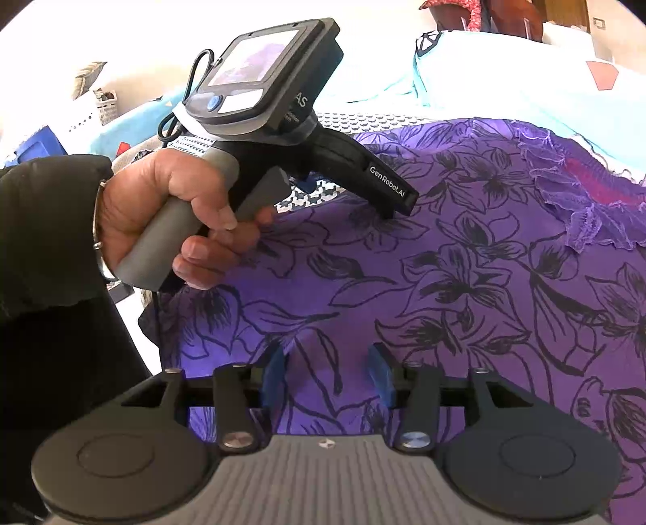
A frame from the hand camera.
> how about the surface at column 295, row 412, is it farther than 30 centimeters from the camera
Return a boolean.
false
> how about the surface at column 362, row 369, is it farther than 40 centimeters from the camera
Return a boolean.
false
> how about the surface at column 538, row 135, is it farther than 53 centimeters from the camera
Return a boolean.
false
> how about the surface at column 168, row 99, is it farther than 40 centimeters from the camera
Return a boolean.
true
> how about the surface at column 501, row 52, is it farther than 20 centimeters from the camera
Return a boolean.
true
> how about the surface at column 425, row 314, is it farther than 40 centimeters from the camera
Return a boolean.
false
